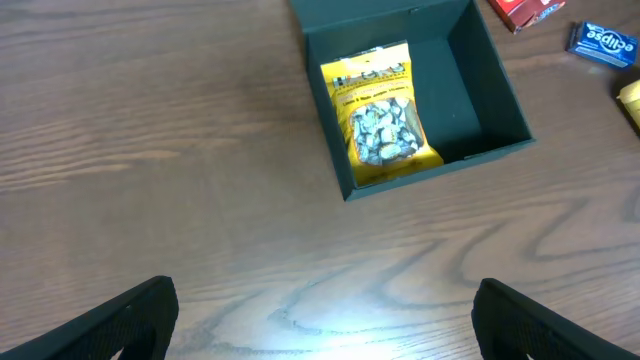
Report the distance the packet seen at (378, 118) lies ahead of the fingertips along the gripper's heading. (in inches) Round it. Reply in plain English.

I'd say 12 inches.

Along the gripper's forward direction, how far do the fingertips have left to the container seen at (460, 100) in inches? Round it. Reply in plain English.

About 14 inches along the axis.

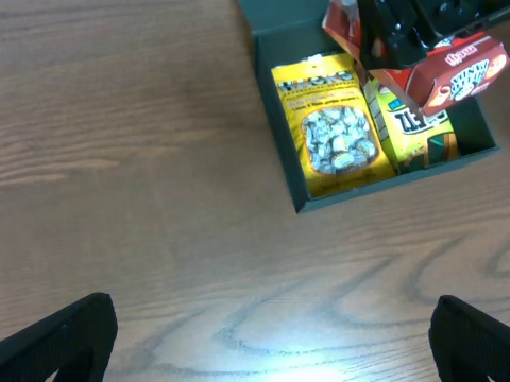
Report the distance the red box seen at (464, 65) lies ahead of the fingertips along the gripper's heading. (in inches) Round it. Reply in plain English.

I'd say 8 inches.

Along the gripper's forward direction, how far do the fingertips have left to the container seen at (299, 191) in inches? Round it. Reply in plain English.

About 9 inches along the axis.

